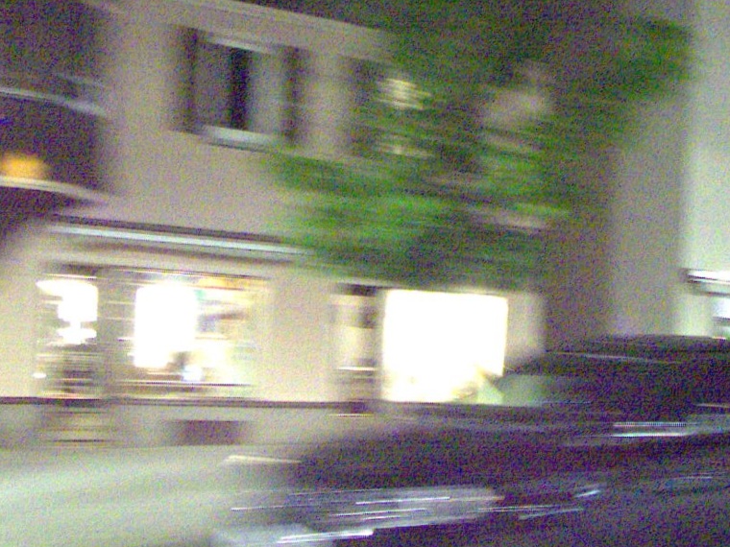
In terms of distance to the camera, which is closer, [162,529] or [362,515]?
[362,515]

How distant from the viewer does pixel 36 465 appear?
385 inches

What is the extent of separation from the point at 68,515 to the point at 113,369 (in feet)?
21.4

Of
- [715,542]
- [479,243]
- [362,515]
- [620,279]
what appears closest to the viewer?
[362,515]

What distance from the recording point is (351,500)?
4528mm

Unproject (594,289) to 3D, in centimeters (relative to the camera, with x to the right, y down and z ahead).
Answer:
(490, 35, 2055)

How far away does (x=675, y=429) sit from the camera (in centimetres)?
523

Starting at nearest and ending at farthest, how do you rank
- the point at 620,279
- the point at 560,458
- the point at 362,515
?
the point at 362,515 → the point at 560,458 → the point at 620,279

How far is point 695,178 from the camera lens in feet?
61.3

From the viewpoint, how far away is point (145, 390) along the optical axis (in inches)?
536

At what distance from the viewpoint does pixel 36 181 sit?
1250 centimetres

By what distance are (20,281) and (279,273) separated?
12.7 feet

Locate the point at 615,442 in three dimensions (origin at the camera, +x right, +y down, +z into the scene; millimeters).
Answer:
(1310, 856, 4943)

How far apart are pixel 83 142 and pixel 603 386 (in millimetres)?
9758

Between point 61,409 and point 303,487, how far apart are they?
9.71 meters

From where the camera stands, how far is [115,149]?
1361cm

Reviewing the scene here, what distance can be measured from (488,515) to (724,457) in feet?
5.24

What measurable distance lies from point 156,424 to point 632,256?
10.6 meters

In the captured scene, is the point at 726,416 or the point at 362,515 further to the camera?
the point at 726,416

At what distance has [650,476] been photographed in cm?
497

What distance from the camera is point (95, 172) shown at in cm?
1319

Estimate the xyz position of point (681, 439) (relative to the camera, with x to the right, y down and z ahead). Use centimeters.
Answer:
(173, 88, 519)

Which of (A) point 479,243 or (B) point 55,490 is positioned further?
(B) point 55,490
